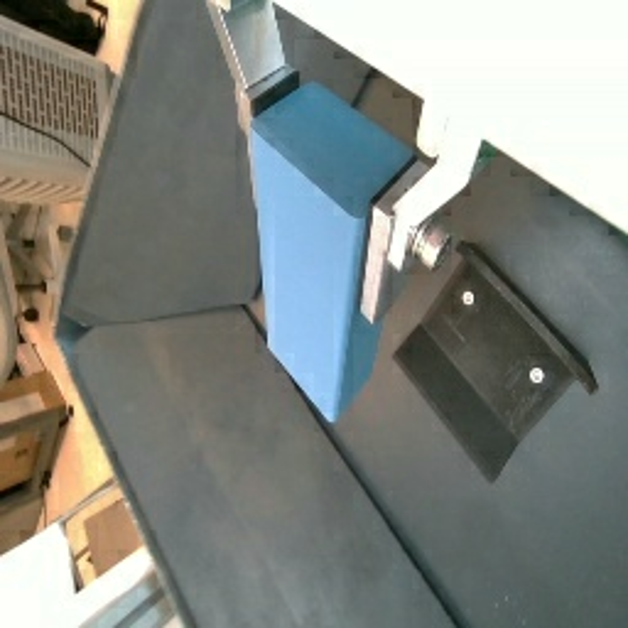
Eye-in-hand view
<question>the camera and the spot at pixel (89, 67) more than 100 in apart?</question>
<answer>No</answer>
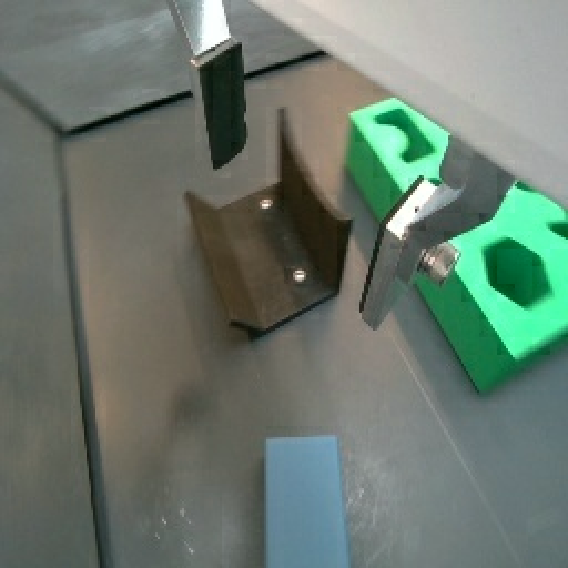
<question>the camera and the spot at pixel (25, 331) more than 21 in apart?</question>
<answer>No</answer>
